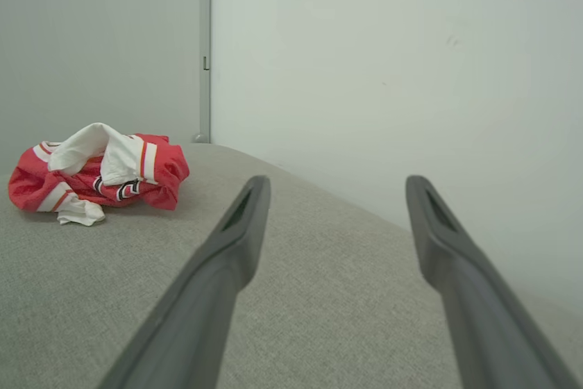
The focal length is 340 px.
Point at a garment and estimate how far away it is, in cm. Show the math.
Pixel: (99, 174)
Edge pixels: (7, 190), (184, 157)
Apparent span = √((184 − 7)² + (190 − 157)²) = 180 px
Real span ≈ 19.7 cm
Distance = focal length × real span ÷ apparent span = 340 × 19.7 ÷ 180 = 37.2 cm
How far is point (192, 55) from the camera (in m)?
0.913
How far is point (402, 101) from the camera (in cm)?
62.2
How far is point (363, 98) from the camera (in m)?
0.672
